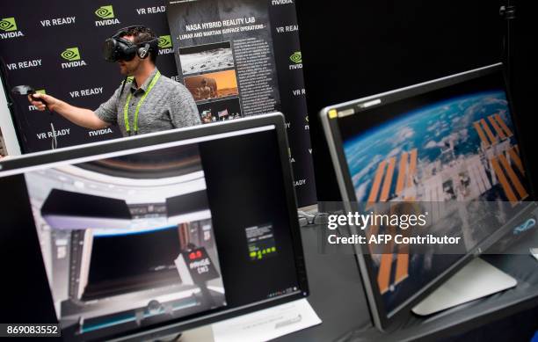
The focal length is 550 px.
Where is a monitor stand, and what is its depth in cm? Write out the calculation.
Pixel: (466, 287)
Edges: (411, 309), (503, 272)
Size in the image = sqrt((503 - 411)^2 + (309 - 272)^2) = 99 px
Actual size ≈ 20.8 cm
Depth = focal length * actual size / size in the image = 550 * 20.8 / 99 = 115.6 cm
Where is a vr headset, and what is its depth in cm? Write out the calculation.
Pixel: (127, 47)
Edges: (103, 48), (157, 45)
Size in the image = sqrt((157 - 103)^2 + (48 - 45)^2) = 54 px
Actual size ≈ 23.0 cm
Depth = focal length * actual size / size in the image = 550 * 23.0 / 54 = 234.3 cm
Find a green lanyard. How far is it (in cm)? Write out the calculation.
Pixel: (137, 106)
Edges: (125, 129), (157, 70)
Size in the image = sqrt((157 - 125)^2 + (129 - 70)^2) = 67 px
Actual size ≈ 28.9 cm
Depth = focal length * actual size / size in the image = 550 * 28.9 / 67 = 237.2 cm
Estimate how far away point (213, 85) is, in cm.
304.9
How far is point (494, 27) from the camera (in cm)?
158.2
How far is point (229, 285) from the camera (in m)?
1.08
